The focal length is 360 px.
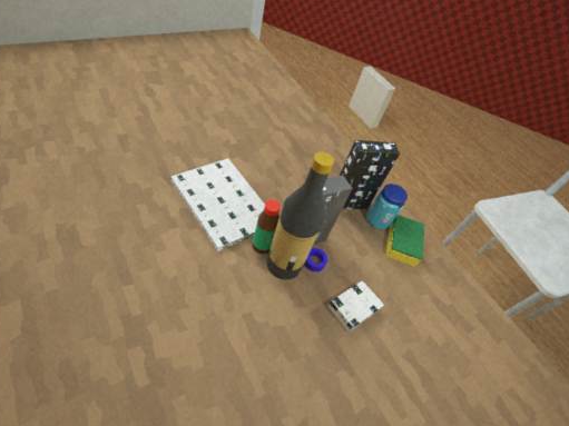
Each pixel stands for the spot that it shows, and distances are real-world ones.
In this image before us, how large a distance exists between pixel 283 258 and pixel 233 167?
32.3cm

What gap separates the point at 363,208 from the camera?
0.914 meters

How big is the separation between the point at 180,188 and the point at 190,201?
0.152 ft

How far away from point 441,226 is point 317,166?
1.711m

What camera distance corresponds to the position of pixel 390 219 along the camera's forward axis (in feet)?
2.793

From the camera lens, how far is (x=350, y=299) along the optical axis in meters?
0.712

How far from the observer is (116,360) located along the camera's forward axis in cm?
57.5

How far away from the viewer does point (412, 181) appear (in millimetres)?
2226

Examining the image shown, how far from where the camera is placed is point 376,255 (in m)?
0.831

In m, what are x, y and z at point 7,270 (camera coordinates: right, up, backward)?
(-0.510, -0.106, -0.633)

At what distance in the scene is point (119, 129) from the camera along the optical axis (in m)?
0.928

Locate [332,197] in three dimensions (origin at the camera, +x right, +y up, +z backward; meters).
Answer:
(0.091, 0.029, -0.689)

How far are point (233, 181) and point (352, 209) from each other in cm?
30.5

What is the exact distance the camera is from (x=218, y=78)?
45.94 inches

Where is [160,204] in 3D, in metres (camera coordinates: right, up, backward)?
(-0.279, 0.020, -0.801)

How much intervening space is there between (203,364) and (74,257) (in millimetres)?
330

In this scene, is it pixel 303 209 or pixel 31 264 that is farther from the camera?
pixel 31 264

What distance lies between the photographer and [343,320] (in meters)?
0.693

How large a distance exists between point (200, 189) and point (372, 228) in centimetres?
42.2
